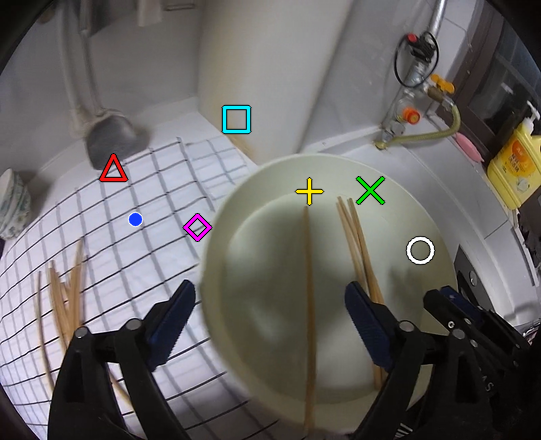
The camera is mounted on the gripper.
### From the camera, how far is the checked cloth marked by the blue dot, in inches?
Roughly 9.3 inches from the viewpoint.

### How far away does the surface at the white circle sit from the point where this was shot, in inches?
The surface at the white circle sits about 9.3 inches away.

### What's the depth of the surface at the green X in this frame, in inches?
The surface at the green X sits about 10.3 inches away.

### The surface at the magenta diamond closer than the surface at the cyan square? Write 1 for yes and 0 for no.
1

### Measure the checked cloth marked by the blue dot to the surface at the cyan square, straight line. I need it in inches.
My estimate is 8.5 inches.

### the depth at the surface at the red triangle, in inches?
Maybe 9.6 inches.

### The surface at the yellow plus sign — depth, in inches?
Maybe 10.6 inches.

